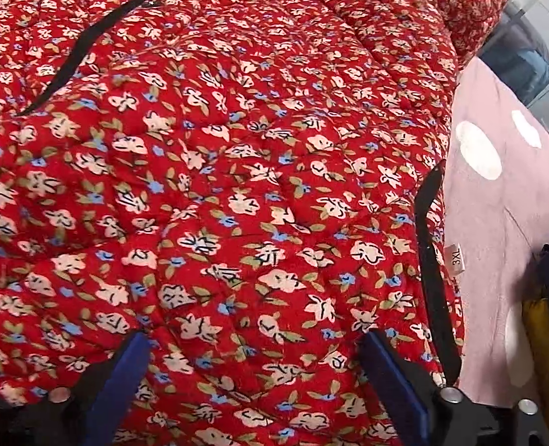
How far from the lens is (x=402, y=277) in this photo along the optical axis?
124 millimetres

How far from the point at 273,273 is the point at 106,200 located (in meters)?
0.071

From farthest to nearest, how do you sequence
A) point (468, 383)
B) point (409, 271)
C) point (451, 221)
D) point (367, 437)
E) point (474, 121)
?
1. point (474, 121)
2. point (451, 221)
3. point (468, 383)
4. point (409, 271)
5. point (367, 437)

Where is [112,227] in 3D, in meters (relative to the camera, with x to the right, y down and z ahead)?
(-0.064, 0.001, 0.109)

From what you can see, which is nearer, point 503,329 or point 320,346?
point 320,346

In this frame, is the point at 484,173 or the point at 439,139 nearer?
the point at 439,139

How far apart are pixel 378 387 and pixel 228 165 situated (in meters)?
0.109

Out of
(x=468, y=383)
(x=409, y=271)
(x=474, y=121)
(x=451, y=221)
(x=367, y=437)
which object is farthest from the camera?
(x=474, y=121)

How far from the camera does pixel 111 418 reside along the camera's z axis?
6.4cm

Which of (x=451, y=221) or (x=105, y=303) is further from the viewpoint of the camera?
(x=451, y=221)

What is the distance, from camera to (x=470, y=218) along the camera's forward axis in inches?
8.30

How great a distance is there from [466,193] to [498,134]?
0.493 feet

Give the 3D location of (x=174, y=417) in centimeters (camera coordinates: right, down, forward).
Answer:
(-3.8, 7.4, 9.5)

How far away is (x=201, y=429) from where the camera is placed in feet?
0.309

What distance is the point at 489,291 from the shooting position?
191mm

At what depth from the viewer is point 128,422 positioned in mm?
92

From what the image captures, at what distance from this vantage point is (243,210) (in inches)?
4.95

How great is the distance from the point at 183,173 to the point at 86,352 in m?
0.084

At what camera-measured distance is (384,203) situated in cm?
14.2

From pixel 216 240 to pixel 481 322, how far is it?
0.648 feet

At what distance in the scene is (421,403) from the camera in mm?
64

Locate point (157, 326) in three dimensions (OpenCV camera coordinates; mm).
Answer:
(-44, 38, 104)
